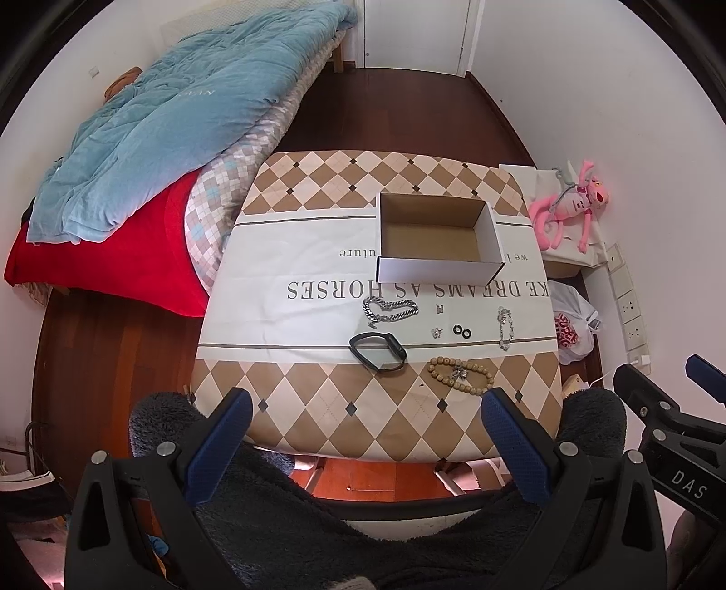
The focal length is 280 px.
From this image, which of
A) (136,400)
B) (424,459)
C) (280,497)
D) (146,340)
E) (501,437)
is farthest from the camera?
(146,340)

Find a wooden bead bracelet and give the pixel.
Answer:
(461,375)

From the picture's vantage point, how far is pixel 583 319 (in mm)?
663

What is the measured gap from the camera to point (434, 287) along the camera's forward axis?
411 mm

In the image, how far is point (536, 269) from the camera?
0.425 m

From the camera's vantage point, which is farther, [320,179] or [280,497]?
[320,179]

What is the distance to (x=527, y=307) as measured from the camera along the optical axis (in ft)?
1.305

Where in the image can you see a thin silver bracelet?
[505, 328]

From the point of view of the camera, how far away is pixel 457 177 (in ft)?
1.662

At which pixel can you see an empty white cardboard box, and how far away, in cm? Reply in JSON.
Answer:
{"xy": [438, 243], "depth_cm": 43.9}

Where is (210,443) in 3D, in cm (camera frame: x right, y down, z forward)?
(-4.9, 4.3, 7.1)

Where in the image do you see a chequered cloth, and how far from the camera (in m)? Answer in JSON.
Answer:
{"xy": [318, 400], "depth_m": 0.350}

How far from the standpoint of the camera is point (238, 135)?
517 mm

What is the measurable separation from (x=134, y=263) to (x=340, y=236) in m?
0.527

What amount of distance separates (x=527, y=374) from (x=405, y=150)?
1215 millimetres

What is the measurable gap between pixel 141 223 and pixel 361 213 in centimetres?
46.1

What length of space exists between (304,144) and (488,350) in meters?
1.333

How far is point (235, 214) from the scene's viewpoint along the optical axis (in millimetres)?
513

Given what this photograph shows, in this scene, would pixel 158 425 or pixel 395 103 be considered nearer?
pixel 158 425

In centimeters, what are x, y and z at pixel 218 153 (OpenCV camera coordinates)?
(-32.9, -35.0, 49.6)

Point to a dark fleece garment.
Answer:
(363, 560)

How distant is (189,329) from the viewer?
840mm

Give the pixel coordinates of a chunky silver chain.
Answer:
[390, 312]
